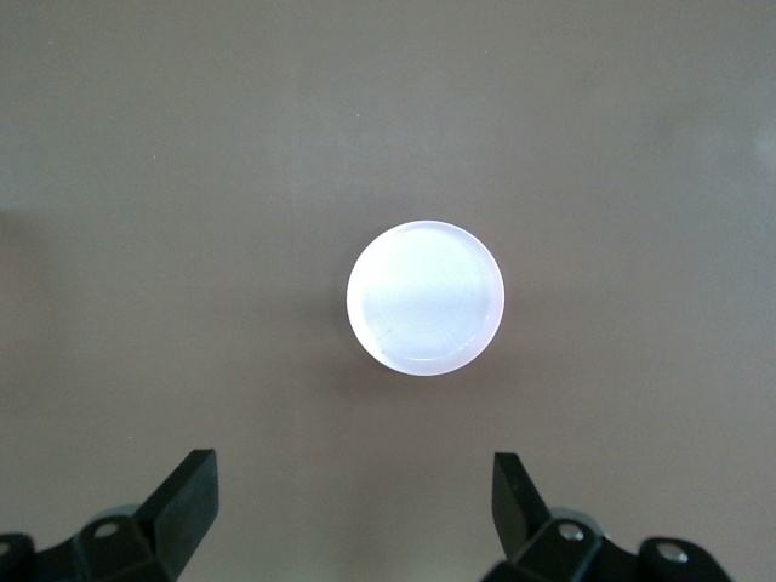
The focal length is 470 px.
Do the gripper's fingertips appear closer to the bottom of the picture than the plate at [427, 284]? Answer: Yes.
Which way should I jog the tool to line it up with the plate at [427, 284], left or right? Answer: right
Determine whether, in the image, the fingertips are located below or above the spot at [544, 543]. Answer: In the image, the fingertips are above the spot at [544, 543].
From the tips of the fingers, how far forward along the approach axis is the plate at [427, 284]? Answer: 40.7 centimeters from the fingertips.
